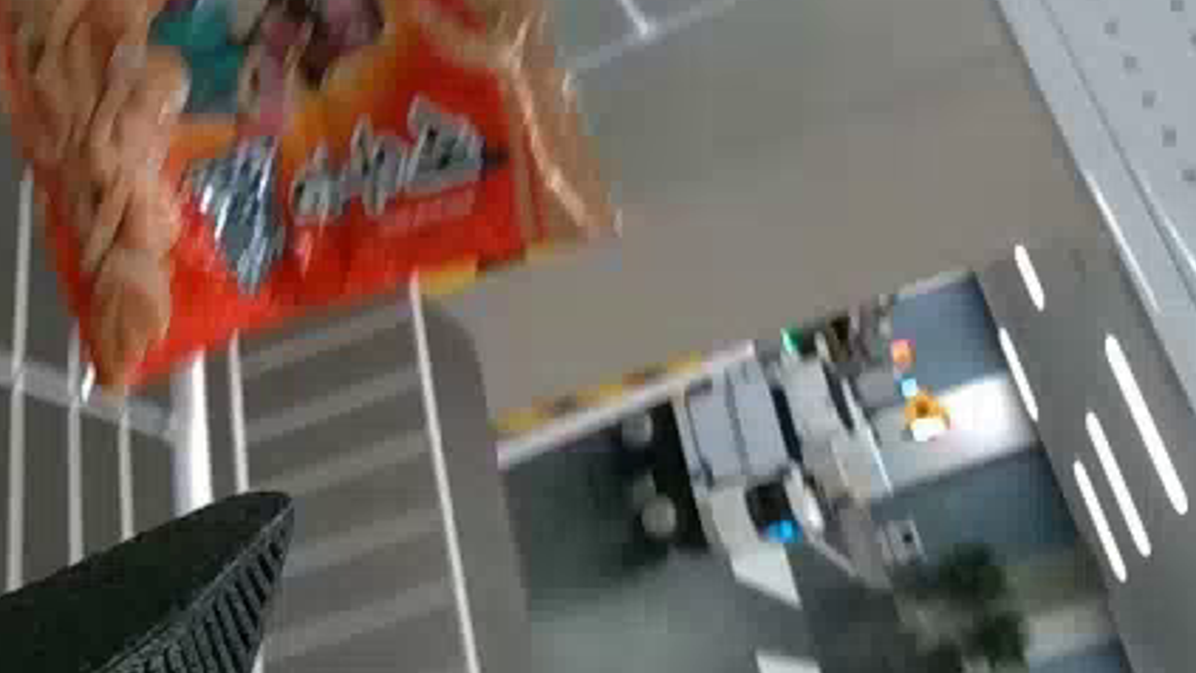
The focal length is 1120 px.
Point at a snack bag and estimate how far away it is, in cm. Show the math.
Location: (255, 139)
Edges: (31, 163), (543, 10)
Apparent span = √((543 - 31)² + (163 - 10)²) = 534 px
Physical span ≈ 18.5 cm
Distance from the camera = focal length × physical span / apparent span = 1120 × 18.5 / 534 = 38.8 cm
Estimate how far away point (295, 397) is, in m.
0.418
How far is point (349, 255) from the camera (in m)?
0.398
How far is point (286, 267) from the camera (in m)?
0.402
